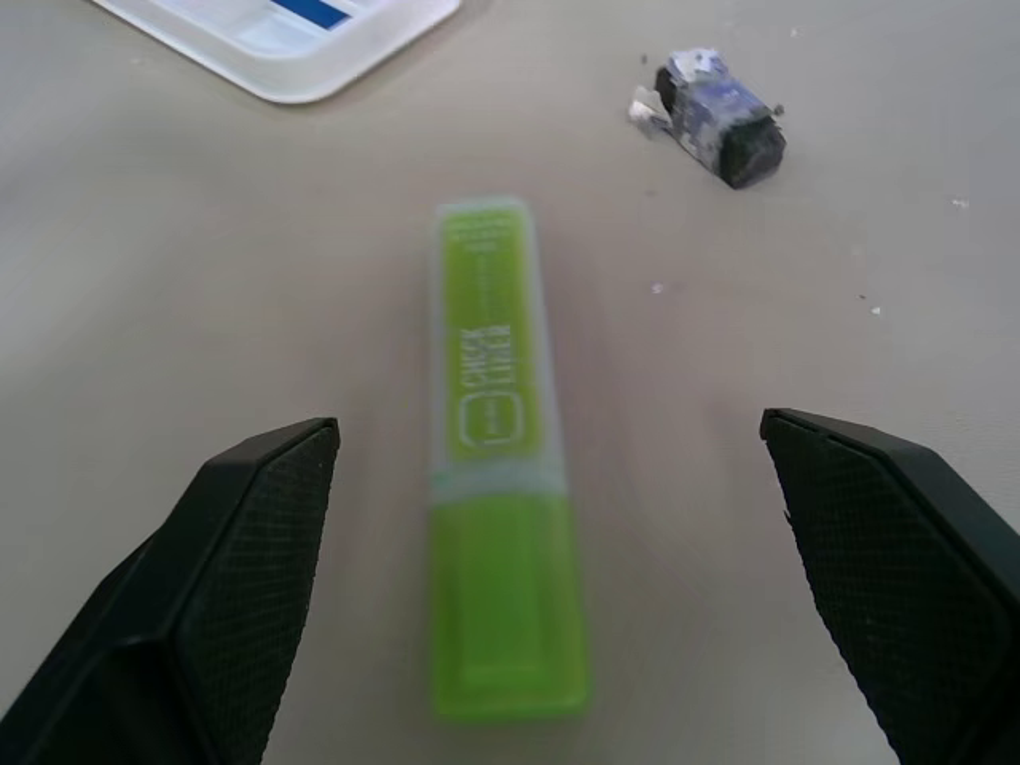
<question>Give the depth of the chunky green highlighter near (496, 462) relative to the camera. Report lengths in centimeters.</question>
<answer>10.5</answer>
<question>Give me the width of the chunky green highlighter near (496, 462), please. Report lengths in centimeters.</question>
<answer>2.2</answer>
